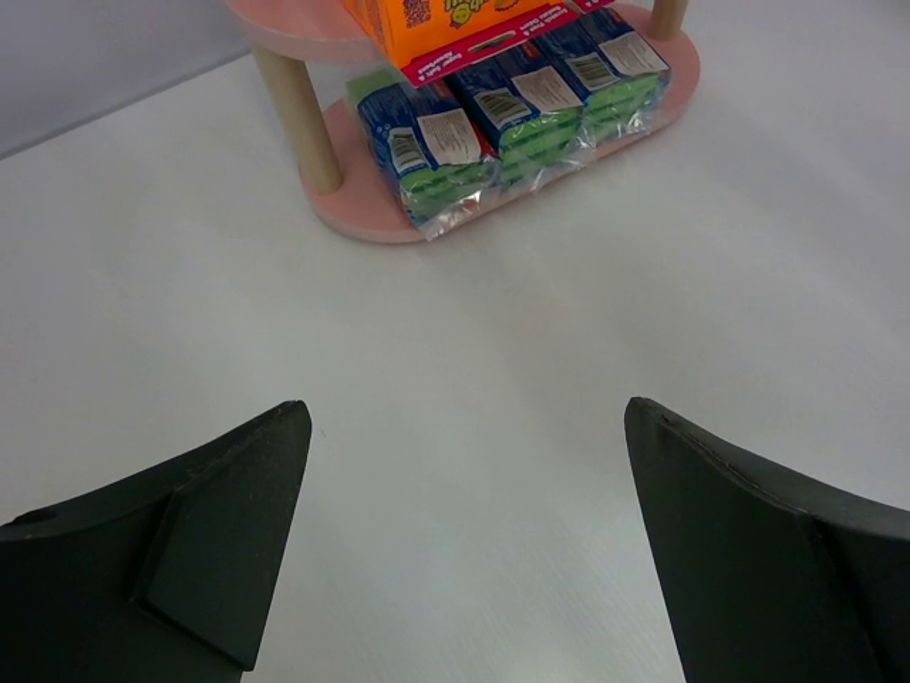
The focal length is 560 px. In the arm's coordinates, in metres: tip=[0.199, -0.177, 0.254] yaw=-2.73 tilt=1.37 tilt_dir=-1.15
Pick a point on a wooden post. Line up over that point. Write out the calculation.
Wooden post: at (286, 77)
Where the gripper would land: (483, 549)
Error right in the picture ≈ -0.118 m
Error up in the picture ≈ 0.259 m
Picture right, in the arm's axes = (cos(yaw), sin(yaw)) = (cos(-2.73), sin(-2.73)) = (-0.916, -0.400)
Picture up, in the arm's axes = (-sin(yaw), cos(yaw)) = (0.400, -0.916)
Move = error right × picture right + error up × picture up = -0.118 × (-0.916, -0.400) + 0.259 × (0.400, -0.916) = (0.212, -0.190) m
Goal = tip + move = (0.199, -0.177) + (0.212, -0.190) = (0.411, -0.367) m
Distance to move = √(0.212² + (-0.190)²) = 0.285 m
Lined up already (within 0.02 m)? 0.285 ≥ 0.02, so no
